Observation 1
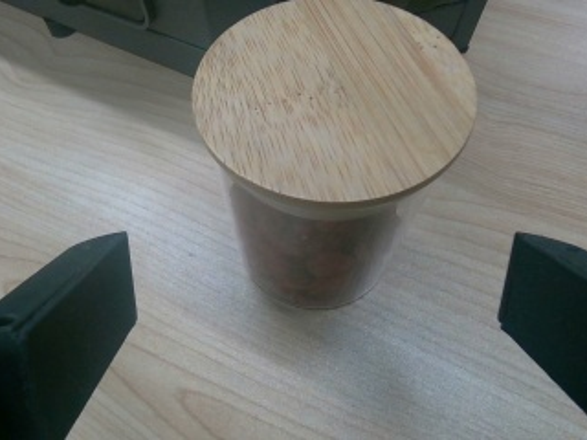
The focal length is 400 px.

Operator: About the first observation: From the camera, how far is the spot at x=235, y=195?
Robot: Approx. 0.102 m.
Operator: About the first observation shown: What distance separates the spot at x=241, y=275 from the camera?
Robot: Approx. 0.162 m.
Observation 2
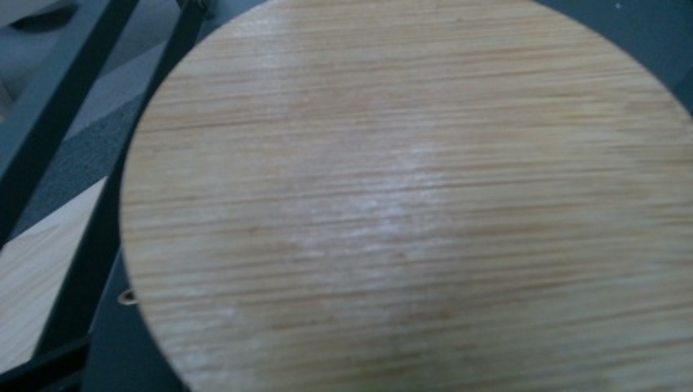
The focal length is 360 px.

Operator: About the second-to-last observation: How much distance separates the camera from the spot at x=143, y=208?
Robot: Approx. 0.178 m.
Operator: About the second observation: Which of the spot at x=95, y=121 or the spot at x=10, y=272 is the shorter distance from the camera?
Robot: The spot at x=10, y=272.
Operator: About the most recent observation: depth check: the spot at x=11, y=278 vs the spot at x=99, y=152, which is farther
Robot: The spot at x=99, y=152.
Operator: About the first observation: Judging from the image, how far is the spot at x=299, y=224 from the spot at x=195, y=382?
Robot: Approx. 0.084 m.
